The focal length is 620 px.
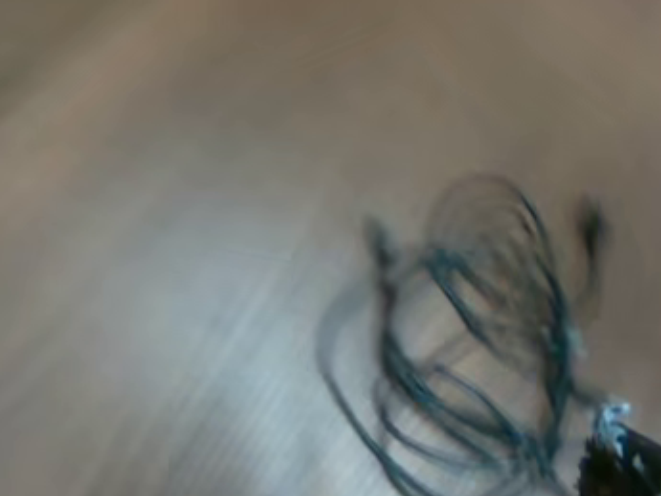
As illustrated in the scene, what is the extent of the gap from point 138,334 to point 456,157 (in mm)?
289

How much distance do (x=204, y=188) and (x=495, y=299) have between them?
241 mm

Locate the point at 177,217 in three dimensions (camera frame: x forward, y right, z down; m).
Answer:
(0.477, -0.120, -0.024)

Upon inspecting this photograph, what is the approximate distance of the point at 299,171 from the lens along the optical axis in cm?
50.1

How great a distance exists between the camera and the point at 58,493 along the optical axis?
40.6cm

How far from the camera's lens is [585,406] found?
46.8 cm

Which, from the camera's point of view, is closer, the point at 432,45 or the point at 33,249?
the point at 33,249

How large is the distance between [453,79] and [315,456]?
1.092ft

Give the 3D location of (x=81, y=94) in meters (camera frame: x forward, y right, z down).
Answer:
(0.500, -0.207, -0.127)

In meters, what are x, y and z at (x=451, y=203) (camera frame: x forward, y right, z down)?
(0.507, 0.096, -0.036)

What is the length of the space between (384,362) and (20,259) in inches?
11.05

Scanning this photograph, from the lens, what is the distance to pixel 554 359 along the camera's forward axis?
47.7cm

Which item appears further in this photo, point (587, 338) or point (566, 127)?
point (566, 127)

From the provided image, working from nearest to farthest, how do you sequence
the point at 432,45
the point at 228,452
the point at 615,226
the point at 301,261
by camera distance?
the point at 228,452 → the point at 301,261 → the point at 615,226 → the point at 432,45

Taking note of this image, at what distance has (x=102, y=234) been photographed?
465 mm

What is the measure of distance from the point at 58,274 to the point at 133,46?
0.207m

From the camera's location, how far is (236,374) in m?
0.445

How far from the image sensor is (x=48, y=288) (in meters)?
0.448

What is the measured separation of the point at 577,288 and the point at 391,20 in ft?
0.920

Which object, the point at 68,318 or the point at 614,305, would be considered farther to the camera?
the point at 614,305

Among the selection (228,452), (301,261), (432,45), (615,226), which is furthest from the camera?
(432,45)

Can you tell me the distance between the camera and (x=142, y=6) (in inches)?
20.99

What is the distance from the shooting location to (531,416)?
46.1 centimetres
